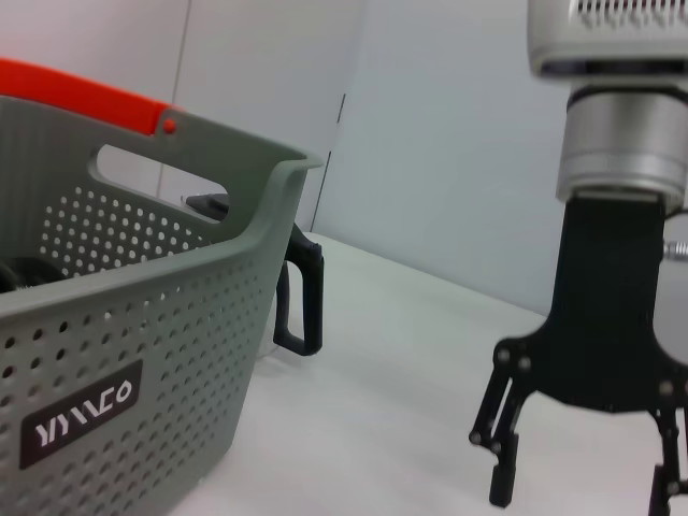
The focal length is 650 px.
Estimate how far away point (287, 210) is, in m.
0.342
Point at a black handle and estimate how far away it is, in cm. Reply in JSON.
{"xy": [304, 253], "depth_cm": 50.9}
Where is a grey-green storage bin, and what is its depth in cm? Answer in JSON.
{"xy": [127, 357], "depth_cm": 25.4}
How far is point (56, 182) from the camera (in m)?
0.461
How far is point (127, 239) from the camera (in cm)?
45.2
